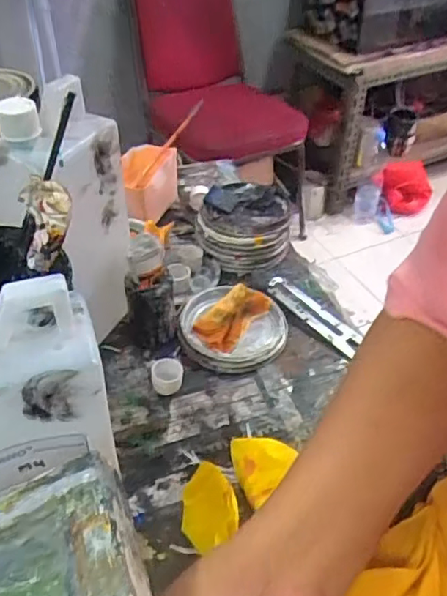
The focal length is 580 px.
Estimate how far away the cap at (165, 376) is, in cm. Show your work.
Edges: (167, 357), (167, 396)
Real span ≈ 3.4 cm
Span in the image = 396 − 357 = 39 px
Depth = focal length × real span / span in the image = 580 × 3.4 / 39 = 50.6 cm
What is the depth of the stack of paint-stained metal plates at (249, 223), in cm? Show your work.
Edges: (195, 227), (291, 227)
Real span ≈ 10.8 cm
Span in the image = 291 − 195 = 96 px
Depth = focal length × real span / span in the image = 580 × 10.8 / 96 = 65.2 cm
